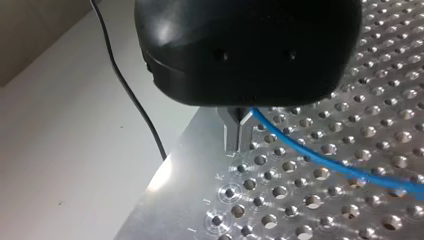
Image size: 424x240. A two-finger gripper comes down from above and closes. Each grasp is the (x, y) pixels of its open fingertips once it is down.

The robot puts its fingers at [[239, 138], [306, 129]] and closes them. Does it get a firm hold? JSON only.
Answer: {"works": true}

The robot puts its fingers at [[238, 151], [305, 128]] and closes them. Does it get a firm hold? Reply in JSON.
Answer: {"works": true}

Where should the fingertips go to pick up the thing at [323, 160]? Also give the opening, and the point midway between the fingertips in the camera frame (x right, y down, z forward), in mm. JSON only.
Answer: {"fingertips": [[252, 131], [295, 132]], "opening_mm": 27, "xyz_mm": [36, 2, 191]}

